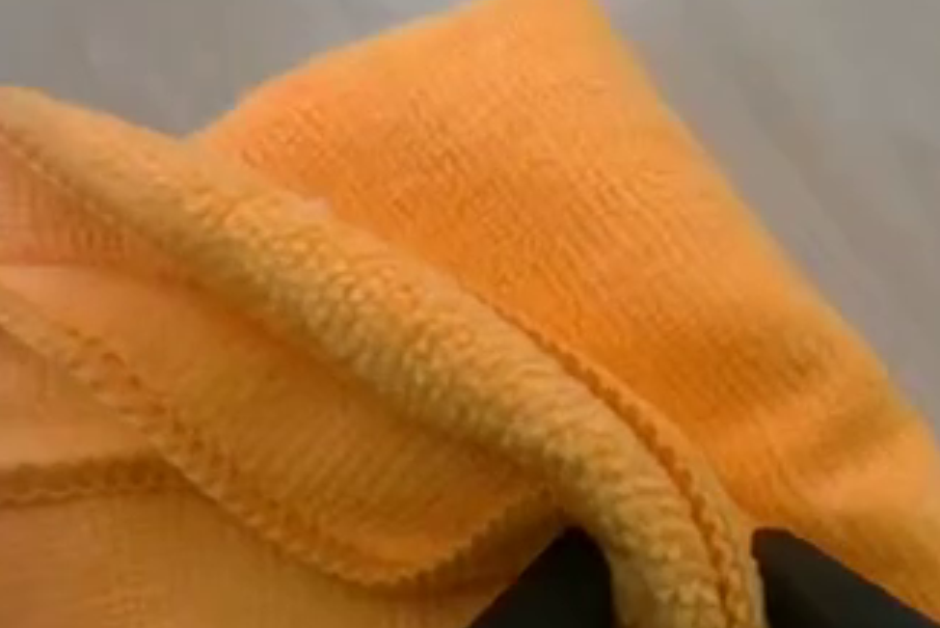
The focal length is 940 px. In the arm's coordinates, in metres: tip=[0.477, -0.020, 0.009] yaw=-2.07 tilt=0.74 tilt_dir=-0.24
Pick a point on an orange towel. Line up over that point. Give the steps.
Orange towel: at (666, 510)
Spot straight below the gripper: (705, 571)
Offset right in the picture ≈ -0.001 m
Offset up in the picture ≈ 0.003 m
Picture right, in the arm's axes = (cos(yaw), sin(yaw)) = (cos(-2.07), sin(-2.07)) = (-0.479, -0.878)
Picture up, in the arm's axes = (-sin(yaw), cos(yaw)) = (0.878, -0.479)
Move = offset right · picture right + offset up · picture up = -0.001 · (-0.479, -0.878) + 0.003 · (0.878, -0.479) = (0.003, -0.001) m
Goal = tip + move = (0.477, -0.020) + (0.003, -0.001) = (0.480, -0.021) m
Length of the move = √(0.003² + (-0.001)²) = 0.003 m
Lined up before the move (within 0.02 m)? 0.003 < 0.02, so yes
